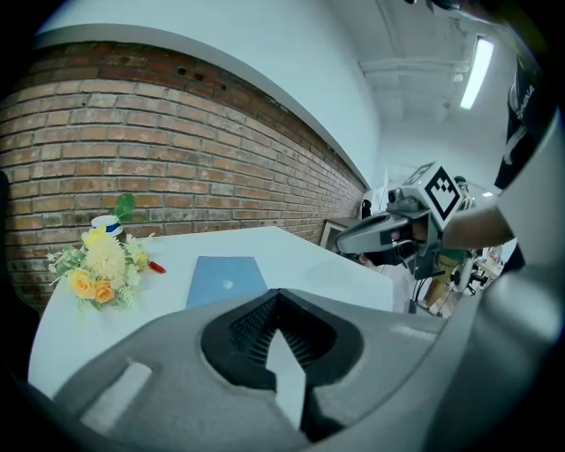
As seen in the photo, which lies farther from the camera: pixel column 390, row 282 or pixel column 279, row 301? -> Pixel column 390, row 282.
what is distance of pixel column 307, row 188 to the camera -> Approximately 1.055 m.
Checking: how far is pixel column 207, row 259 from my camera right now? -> Approximately 0.310 m.
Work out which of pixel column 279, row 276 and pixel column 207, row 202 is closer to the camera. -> Pixel column 279, row 276.
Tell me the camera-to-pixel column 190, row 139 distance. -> Approximately 0.417 m.
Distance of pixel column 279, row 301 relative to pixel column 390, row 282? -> Approximately 0.473 m.
